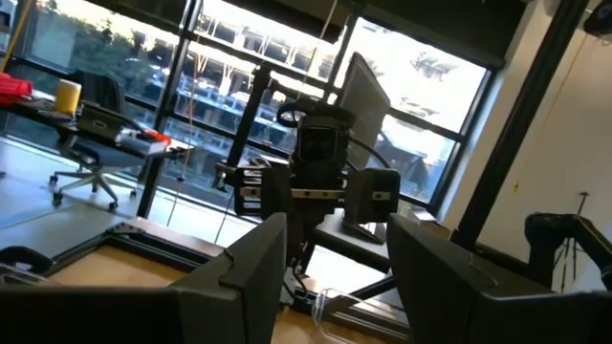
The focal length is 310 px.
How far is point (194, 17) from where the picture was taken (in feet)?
10.86

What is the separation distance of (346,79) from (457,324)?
96.1 cm

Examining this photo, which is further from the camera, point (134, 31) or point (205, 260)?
point (134, 31)

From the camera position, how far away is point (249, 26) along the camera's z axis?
3.37 m

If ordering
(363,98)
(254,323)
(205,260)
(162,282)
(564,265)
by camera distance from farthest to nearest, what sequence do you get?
(564,265)
(363,98)
(205,260)
(162,282)
(254,323)

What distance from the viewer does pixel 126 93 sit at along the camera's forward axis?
3.38 metres

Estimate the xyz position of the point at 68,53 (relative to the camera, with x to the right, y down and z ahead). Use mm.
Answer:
(-2592, -1313, 3293)

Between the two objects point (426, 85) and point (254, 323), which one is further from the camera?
point (426, 85)

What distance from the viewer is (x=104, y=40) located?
3291mm

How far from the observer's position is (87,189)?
302.3 cm

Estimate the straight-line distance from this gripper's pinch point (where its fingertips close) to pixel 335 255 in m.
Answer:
1.08

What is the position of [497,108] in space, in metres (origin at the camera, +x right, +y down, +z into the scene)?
(1.970, -0.692, 3.197)

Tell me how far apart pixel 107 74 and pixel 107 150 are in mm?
1029

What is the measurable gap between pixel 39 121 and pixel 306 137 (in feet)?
7.54

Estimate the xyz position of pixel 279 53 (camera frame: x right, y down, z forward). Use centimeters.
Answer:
(-32.5, -135.7, 343.6)

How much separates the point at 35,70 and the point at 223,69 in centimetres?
195.9

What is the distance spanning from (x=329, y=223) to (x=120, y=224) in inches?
28.60

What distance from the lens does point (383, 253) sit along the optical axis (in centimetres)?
111.3

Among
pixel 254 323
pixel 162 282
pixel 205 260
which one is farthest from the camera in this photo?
pixel 205 260

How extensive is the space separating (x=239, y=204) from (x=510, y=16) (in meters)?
3.90

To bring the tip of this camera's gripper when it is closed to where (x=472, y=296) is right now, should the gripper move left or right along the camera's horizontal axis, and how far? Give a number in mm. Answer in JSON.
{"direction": "right", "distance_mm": 20}

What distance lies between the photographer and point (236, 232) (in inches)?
120.86

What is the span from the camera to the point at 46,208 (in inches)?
97.79

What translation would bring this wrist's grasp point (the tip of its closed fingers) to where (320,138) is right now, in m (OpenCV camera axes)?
(0.004, -0.062, 0.251)

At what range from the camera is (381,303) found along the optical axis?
0.81m

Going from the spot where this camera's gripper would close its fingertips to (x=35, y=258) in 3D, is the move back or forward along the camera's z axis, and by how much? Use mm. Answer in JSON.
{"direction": "forward", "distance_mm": 409}

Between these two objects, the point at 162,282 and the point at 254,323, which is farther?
the point at 162,282
